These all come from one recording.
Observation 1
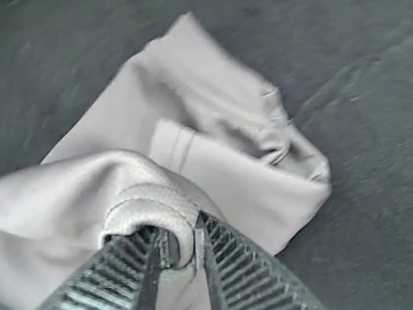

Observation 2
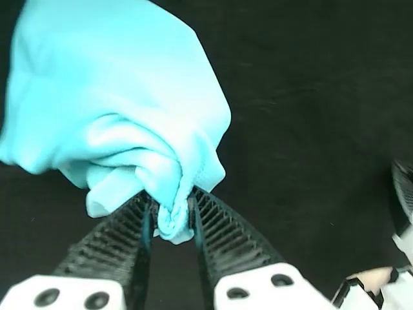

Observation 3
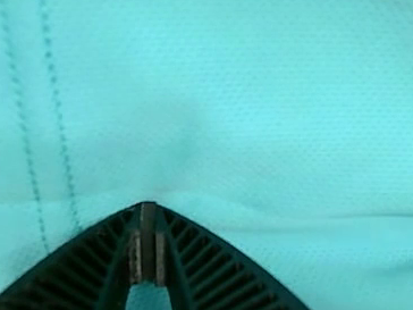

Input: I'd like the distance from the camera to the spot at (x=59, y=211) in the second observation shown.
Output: About 25.8 cm.
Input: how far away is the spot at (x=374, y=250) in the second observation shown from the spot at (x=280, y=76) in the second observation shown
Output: About 18.0 cm.
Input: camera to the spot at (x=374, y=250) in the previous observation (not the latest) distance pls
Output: About 26.8 cm.
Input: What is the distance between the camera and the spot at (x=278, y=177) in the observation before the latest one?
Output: About 25.2 cm.
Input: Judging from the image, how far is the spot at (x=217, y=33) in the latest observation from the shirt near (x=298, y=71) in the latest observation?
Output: About 2.1 cm.
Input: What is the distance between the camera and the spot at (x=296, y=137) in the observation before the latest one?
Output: About 24.7 cm.
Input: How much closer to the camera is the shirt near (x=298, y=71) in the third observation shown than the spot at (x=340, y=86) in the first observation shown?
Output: 7.7 cm.
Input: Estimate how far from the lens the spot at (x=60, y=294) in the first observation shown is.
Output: About 8.7 cm.
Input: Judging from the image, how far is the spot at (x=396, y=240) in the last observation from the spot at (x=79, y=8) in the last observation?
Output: About 10.0 cm.
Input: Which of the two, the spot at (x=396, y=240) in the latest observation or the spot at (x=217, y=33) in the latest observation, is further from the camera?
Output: The spot at (x=396, y=240) in the latest observation.
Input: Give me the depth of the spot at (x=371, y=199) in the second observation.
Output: About 25.8 cm.
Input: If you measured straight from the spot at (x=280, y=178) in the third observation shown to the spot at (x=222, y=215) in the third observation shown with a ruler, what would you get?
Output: About 1.7 cm.
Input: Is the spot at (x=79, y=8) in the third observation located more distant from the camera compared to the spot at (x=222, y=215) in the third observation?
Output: No.
